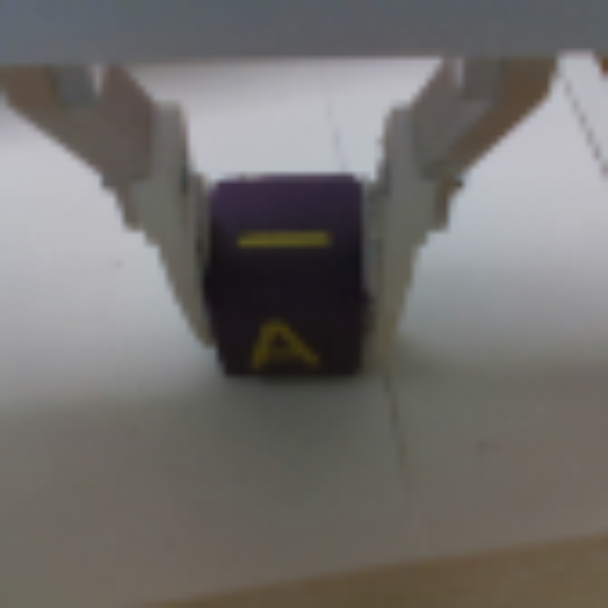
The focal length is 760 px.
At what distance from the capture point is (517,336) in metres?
0.191

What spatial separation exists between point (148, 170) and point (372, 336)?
7.6 centimetres

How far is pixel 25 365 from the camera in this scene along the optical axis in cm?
19.8

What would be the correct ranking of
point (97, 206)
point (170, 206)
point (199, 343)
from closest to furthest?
point (170, 206)
point (199, 343)
point (97, 206)

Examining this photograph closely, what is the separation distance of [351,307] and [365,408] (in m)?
0.027

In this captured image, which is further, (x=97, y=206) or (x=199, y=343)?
(x=97, y=206)

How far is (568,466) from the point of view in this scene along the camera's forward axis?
0.173 meters

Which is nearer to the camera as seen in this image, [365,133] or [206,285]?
[206,285]

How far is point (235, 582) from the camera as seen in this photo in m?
0.165

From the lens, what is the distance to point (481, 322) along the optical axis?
194mm

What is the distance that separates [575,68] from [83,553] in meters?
0.199

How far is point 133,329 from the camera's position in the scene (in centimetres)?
20.1

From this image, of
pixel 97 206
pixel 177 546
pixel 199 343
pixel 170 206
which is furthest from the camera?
pixel 97 206

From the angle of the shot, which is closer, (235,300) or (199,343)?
(235,300)

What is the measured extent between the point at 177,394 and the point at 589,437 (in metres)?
0.098

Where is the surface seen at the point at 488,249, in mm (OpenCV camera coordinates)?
(48, -15, 205)

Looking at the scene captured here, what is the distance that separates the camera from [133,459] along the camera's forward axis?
7.15 inches

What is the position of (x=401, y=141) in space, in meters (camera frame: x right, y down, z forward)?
(0.018, -0.033, 0.151)

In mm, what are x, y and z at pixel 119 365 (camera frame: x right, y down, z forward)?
(-49, 16, 196)

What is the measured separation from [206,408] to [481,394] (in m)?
0.067

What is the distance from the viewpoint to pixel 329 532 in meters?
0.169

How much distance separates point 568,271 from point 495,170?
0.039 metres

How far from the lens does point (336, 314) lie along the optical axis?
174 millimetres
